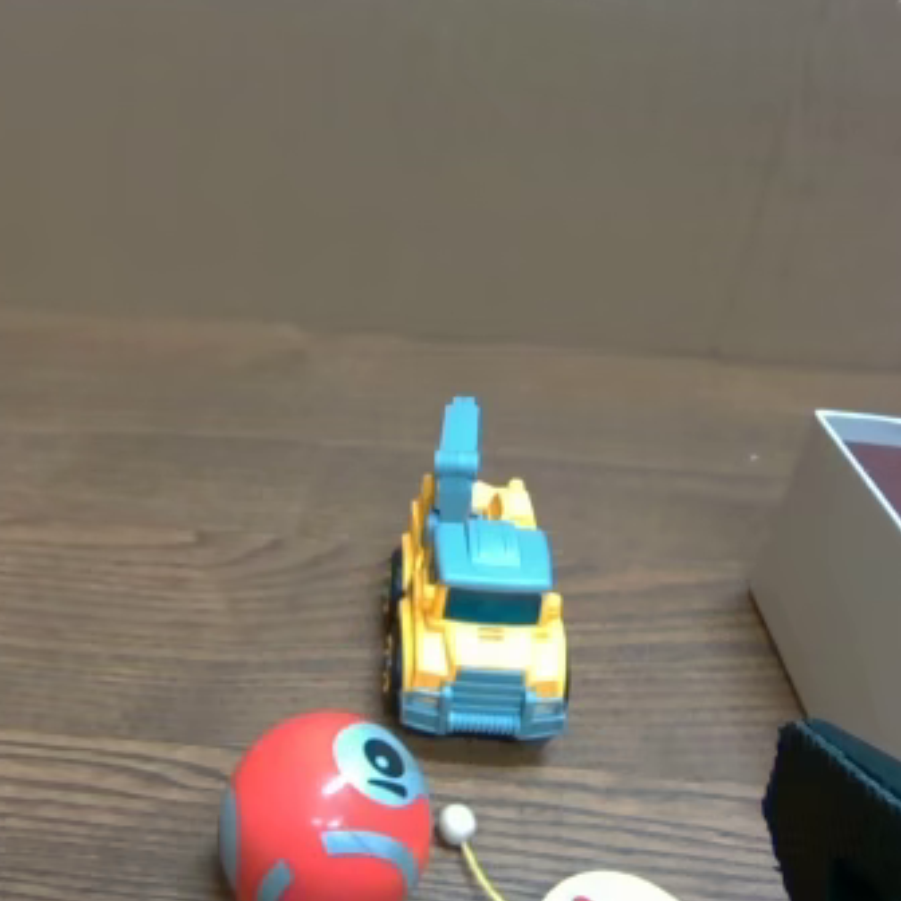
Suppose the picture were reflected as in a mirror. Where would the gripper sit relative to the yellow toy truck, left or right? Answer in JSON. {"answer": "right"}
A person faces the camera. To push the yellow toy truck toward the red ball, which way should they slide it, their right or left? Answer in JSON. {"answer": "right"}
